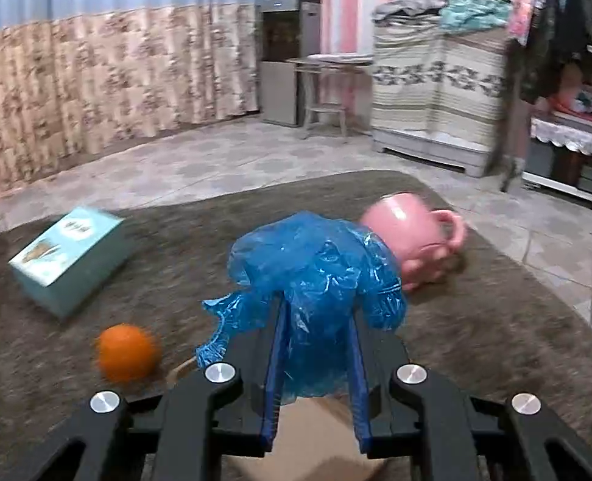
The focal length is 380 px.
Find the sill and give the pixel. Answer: I'd need a view that shows the sill, and this one doesn't.
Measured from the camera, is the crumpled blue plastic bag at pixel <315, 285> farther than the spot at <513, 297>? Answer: no
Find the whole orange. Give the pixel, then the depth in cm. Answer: <127, 351>, 23.2 centimeters
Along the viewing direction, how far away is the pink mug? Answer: 30.7 centimeters
